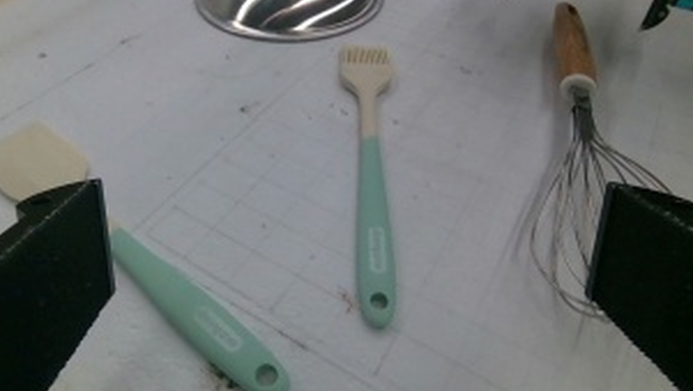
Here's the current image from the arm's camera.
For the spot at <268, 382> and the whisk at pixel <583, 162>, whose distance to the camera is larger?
The whisk at pixel <583, 162>
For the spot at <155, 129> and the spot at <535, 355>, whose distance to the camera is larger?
The spot at <155, 129>
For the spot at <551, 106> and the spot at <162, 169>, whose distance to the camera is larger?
The spot at <551, 106>
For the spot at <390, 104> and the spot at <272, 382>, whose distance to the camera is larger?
The spot at <390, 104>
